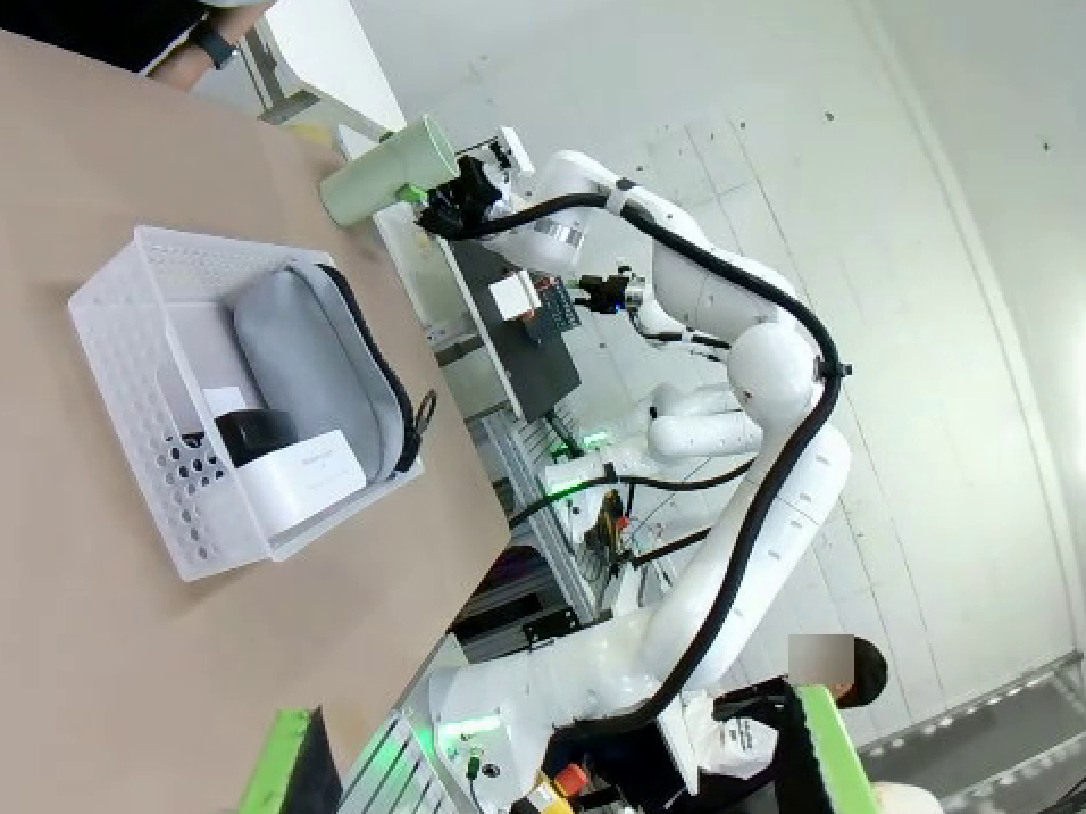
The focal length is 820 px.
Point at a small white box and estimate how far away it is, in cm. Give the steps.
Position in the image: (298, 480)
Endpoints: (286, 446), (320, 513)
Size in the image = sqrt((320 - 286)^2 + (513 - 446)^2) = 75 px
Physical size ≈ 4.8 cm
Distance = focal length * physical size / size in the image = 820 * 4.8 / 75 = 52.5 cm
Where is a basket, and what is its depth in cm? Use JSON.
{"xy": [153, 317], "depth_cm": 44.0}
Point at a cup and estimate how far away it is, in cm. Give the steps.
Position in the image: (410, 162)
Endpoints: (330, 211), (447, 141)
Size in the image = sqrt((447 - 330)^2 + (211 - 141)^2) = 136 px
Physical size ≈ 16.8 cm
Distance = focal length * physical size / size in the image = 820 * 16.8 / 136 = 101.3 cm
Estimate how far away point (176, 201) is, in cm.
63.3
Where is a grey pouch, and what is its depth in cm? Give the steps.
Position in the image: (319, 367)
Endpoints: (257, 280), (406, 470)
Size in the image = sqrt((406 - 257)^2 + (470 - 280)^2) = 241 px
Physical size ≈ 19.6 cm
Distance = focal length * physical size / size in the image = 820 * 19.6 / 241 = 66.7 cm
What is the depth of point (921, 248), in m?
3.041
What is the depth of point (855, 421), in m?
3.229
